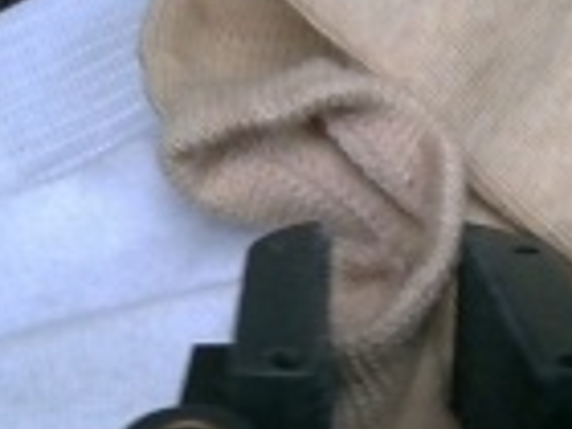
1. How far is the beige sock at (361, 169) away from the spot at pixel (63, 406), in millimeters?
48 millimeters
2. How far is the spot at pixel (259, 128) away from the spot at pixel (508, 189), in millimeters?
34 millimeters
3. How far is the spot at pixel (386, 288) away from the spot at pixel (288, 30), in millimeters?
44 millimeters
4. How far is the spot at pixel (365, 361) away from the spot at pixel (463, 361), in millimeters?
11 millimeters
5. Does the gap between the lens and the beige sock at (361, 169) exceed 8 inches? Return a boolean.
False
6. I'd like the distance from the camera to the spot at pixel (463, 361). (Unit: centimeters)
9.0 centimeters
